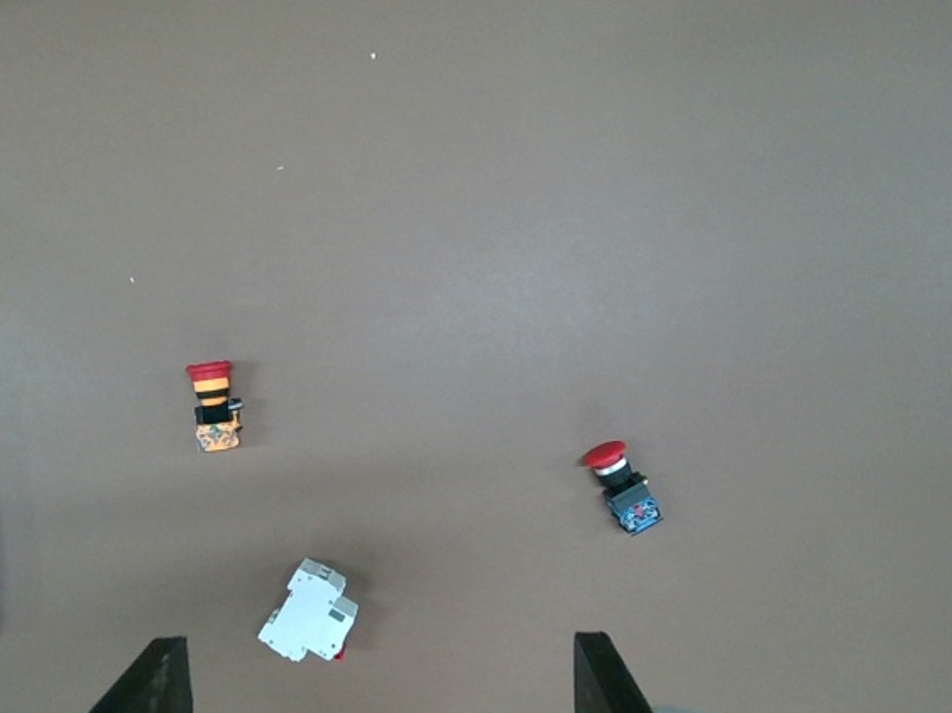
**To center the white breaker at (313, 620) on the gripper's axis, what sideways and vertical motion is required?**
82 millimeters left / 172 millimeters down

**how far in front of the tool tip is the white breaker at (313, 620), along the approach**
around 389 millimeters

